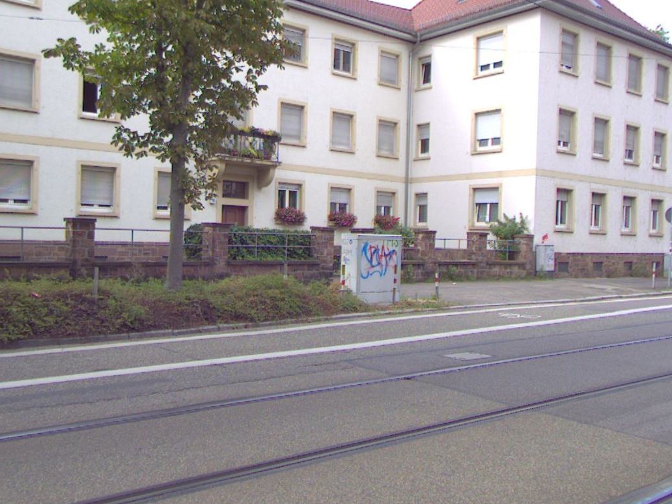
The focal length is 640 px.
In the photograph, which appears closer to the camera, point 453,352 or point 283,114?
point 453,352

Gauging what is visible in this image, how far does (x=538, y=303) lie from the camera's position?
15.5 metres

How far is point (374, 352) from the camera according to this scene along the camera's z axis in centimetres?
820

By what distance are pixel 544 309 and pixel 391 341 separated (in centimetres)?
612

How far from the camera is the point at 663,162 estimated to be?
110ft

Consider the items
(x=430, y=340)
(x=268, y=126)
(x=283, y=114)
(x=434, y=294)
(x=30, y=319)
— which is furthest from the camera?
(x=283, y=114)

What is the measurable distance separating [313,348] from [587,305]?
9.40m

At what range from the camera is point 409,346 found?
881 cm

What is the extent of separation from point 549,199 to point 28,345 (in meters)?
22.9

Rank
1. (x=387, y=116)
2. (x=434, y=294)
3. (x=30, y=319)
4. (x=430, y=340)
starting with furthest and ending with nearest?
(x=387, y=116), (x=434, y=294), (x=430, y=340), (x=30, y=319)

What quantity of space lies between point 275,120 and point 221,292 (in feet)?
48.3

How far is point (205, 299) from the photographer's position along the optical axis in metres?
10.6

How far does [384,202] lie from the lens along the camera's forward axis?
2984 centimetres

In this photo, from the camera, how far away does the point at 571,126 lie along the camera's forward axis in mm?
27675

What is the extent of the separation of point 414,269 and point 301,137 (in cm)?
758

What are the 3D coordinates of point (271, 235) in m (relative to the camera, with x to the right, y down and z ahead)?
(-1.84, -0.45, 17.92)

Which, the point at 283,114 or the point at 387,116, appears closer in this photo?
the point at 283,114

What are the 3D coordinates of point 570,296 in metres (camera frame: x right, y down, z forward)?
(6.06, 1.12, 18.19)

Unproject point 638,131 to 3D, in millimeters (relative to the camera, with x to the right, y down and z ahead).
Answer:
(13499, -5265, 31626)

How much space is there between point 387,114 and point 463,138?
137 inches

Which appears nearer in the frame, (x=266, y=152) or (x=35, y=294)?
(x=35, y=294)

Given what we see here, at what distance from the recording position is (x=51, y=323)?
843cm

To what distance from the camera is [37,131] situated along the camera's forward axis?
18380mm
